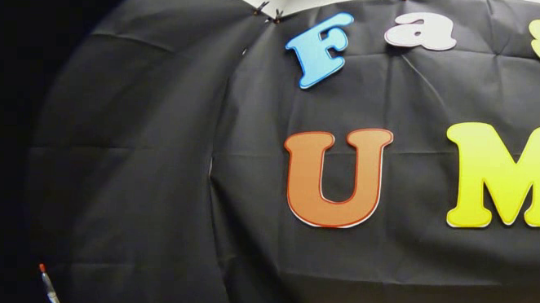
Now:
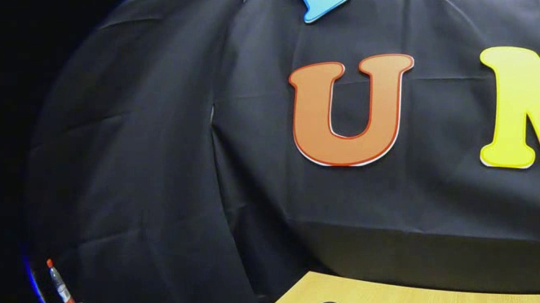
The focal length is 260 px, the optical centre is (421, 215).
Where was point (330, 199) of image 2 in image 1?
[318, 254]
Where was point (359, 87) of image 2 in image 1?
[346, 158]
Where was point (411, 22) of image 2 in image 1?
[392, 97]
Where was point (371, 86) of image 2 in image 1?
[357, 158]
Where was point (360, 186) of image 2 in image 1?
[346, 244]
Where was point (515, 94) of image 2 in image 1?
[474, 165]
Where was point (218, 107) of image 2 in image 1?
[217, 161]
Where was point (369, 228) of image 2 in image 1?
[353, 280]
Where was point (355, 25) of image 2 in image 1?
[344, 96]
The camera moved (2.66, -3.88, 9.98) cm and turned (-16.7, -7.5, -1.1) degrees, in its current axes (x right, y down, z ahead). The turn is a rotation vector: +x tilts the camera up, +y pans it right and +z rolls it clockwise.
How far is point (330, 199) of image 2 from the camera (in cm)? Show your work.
Same point in image 1: (318, 254)
Lens distortion: too large to triangulate
Estimated depth ≈ 57.9 cm
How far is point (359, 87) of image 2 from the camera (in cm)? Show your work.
Same point in image 1: (346, 158)
Lens distortion: too large to triangulate
Estimated depth ≈ 50.1 cm
